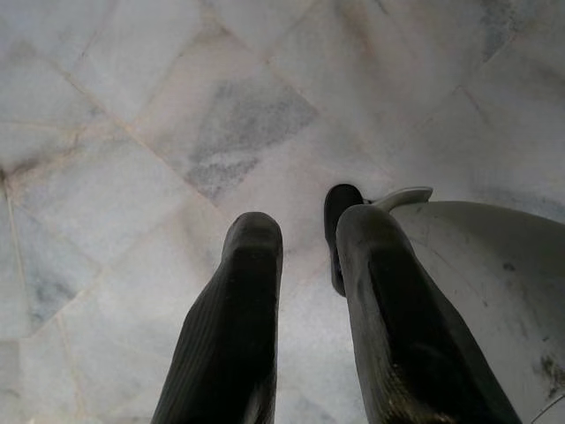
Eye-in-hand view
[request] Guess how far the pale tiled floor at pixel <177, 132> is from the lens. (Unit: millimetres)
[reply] 658 mm.
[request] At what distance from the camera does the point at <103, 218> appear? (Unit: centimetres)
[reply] 67.7 cm.
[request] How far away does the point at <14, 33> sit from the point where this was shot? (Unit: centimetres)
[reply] 66.2 cm.
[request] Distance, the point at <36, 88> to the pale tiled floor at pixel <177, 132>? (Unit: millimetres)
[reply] 279 mm.
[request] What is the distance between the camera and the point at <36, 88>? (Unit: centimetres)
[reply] 66.6 cm.
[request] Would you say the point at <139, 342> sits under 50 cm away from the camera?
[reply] Nope.
